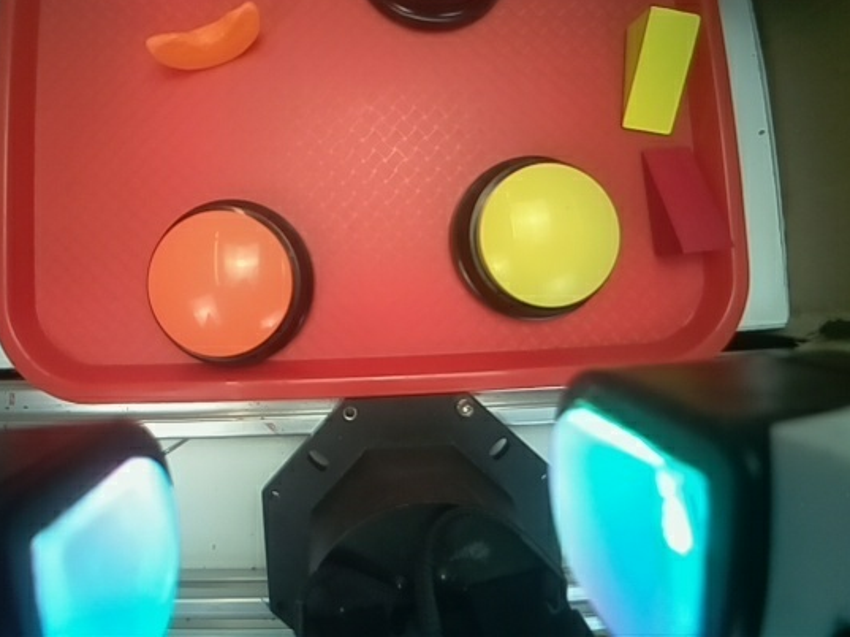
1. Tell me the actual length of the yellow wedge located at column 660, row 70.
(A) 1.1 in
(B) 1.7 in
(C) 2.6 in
C
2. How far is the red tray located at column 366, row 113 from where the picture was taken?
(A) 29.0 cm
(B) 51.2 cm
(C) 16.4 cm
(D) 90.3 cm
A
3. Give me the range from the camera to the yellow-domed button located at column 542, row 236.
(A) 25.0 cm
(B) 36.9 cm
A
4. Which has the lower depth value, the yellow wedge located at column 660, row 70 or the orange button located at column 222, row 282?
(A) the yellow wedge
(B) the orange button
B
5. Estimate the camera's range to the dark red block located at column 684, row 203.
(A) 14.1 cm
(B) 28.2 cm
B
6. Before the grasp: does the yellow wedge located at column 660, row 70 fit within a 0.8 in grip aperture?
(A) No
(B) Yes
A
